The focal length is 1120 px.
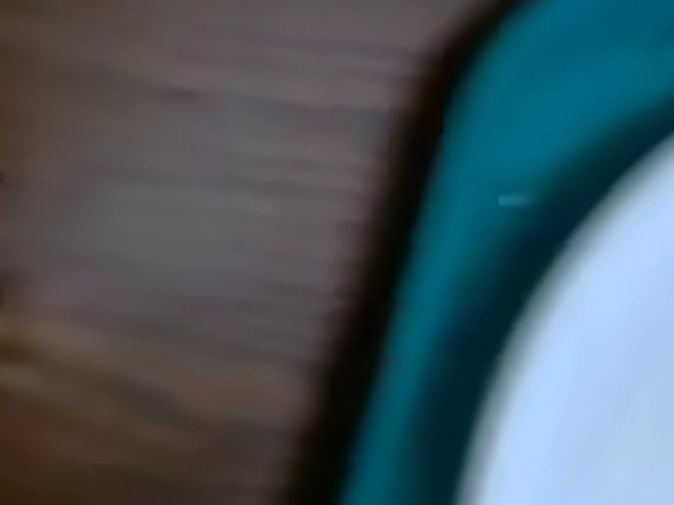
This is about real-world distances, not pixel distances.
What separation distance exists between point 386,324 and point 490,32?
5.6cm

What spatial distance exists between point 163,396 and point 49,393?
0.059ft

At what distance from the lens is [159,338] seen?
7.38 inches

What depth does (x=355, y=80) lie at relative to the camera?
0.195 m

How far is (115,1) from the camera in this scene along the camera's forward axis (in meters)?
0.184

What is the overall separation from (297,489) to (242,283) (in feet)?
0.123

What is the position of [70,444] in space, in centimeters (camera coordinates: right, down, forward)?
(-4.3, 3.1, 18.4)

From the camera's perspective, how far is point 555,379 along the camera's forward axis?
188 millimetres

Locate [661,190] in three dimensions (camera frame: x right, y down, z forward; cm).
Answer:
(5.5, -1.0, 18.4)

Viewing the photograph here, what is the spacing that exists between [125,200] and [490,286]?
0.065 m

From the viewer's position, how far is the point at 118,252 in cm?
18.5

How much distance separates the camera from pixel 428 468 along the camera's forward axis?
7.79 inches

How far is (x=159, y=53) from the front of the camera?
186mm

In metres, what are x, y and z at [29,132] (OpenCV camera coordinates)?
(-0.047, -0.018, 0.181)

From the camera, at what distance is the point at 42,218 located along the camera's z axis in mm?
182

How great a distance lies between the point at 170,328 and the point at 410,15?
0.068 meters

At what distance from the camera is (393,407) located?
0.626 feet
